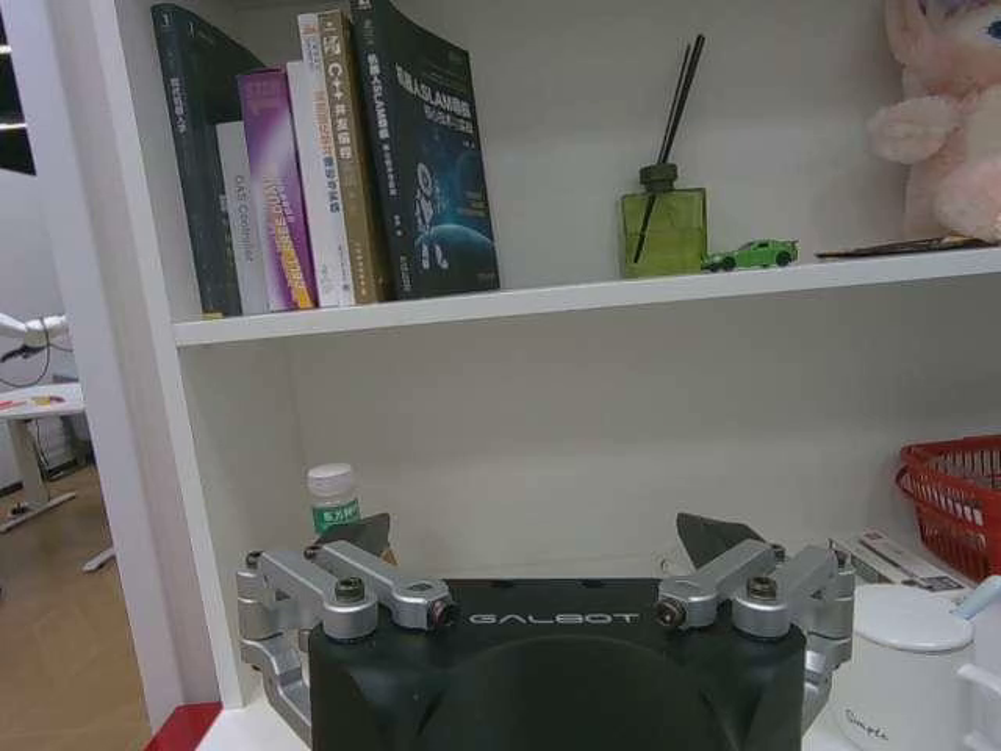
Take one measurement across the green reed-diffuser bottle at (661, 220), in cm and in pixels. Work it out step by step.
Physical size: about 8.7 cm
Edge pixels: (623, 221), (706, 219)
Size in the image = sqrt((706 - 623)^2 + (221 - 219)^2) = 83 px
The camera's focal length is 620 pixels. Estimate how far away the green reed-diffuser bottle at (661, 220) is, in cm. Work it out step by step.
Distance = focal length * physical size / size in the image = 620 * 8.7 / 83 = 65.0 cm
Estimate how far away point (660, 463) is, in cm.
74.5
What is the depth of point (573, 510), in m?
0.757
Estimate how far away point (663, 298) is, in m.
0.427
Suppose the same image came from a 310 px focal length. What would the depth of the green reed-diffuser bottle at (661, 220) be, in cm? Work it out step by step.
Distance = focal length * physical size / size in the image = 310 * 8.7 / 83 = 32.5 cm
